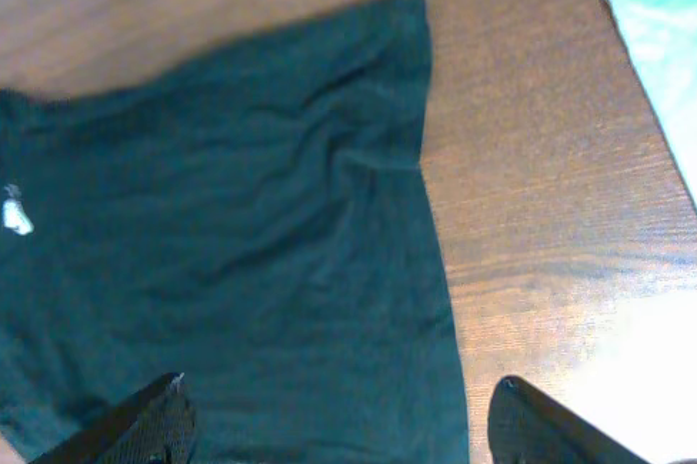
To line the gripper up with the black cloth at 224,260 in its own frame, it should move 10.0 centimetres to the left and 11.8 centimetres down.
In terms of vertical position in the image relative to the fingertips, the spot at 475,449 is further down.
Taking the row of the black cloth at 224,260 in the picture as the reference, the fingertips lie below it.
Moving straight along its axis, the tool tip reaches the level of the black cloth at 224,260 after 27.6 centimetres.
